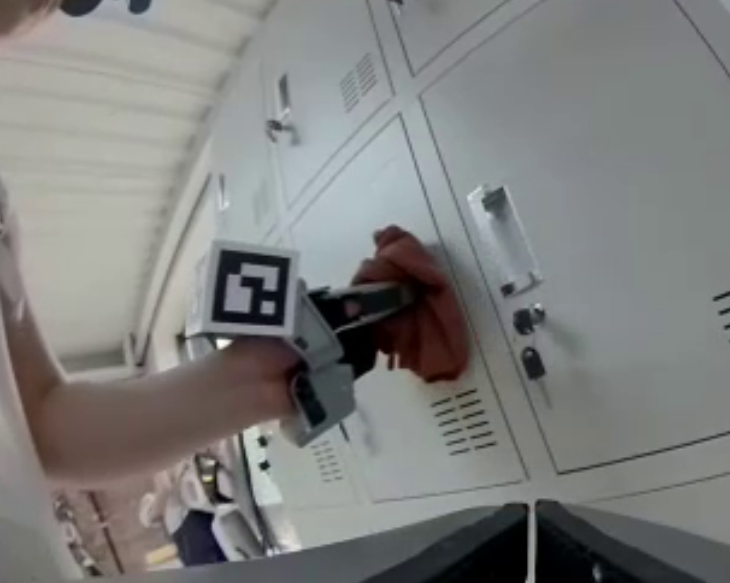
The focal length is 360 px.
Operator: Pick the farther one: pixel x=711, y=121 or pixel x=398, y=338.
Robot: pixel x=398, y=338
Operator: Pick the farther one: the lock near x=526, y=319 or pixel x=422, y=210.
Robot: pixel x=422, y=210
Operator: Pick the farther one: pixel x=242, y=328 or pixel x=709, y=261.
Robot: pixel x=242, y=328
